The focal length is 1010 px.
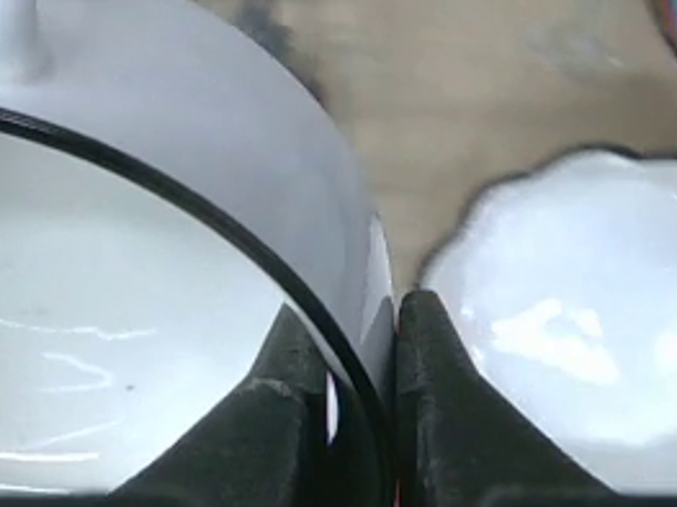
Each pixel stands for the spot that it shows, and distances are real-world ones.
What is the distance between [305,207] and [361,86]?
0.903ft

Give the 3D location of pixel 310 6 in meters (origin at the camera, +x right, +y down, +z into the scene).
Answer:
(-0.011, -0.093, 0.376)

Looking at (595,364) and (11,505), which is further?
(595,364)

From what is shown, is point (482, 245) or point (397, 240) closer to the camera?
point (482, 245)

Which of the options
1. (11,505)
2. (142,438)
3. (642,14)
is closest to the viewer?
(11,505)

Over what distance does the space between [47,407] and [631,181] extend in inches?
9.31

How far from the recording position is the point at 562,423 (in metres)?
0.396

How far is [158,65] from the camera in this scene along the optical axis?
11.0 centimetres

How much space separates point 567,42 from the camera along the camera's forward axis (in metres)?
0.362

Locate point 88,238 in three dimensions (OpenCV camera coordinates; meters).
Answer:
(-0.037, -0.002, 0.153)

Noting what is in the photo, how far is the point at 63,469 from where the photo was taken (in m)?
0.168

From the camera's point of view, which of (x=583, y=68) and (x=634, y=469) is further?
(x=634, y=469)

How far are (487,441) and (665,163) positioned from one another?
0.256 meters

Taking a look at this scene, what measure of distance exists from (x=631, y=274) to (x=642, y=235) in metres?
0.016

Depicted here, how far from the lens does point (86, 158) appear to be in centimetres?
9.6

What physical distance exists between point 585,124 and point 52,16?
0.289 metres

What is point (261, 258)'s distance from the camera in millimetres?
102

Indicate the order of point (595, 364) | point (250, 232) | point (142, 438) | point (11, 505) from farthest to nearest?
point (595, 364), point (142, 438), point (250, 232), point (11, 505)

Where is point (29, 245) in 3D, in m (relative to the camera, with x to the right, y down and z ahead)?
(-0.046, -0.001, 0.154)

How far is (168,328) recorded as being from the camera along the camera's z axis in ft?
0.527

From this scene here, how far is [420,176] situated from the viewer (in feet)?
1.264

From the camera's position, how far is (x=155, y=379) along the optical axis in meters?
0.165

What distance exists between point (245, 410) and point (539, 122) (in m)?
0.291
